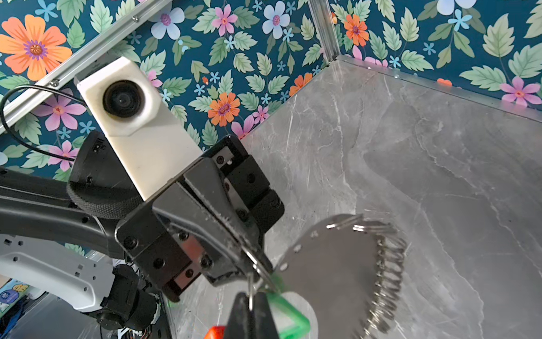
Check if point (x=516, y=64) is closer to camera than point (x=182, y=169). True or false?

false

Check if point (x=483, y=164) is closer to camera than point (x=193, y=253). True or false?

false

Check if point (x=438, y=55) is closer to camera than point (x=413, y=246). True or false?

false

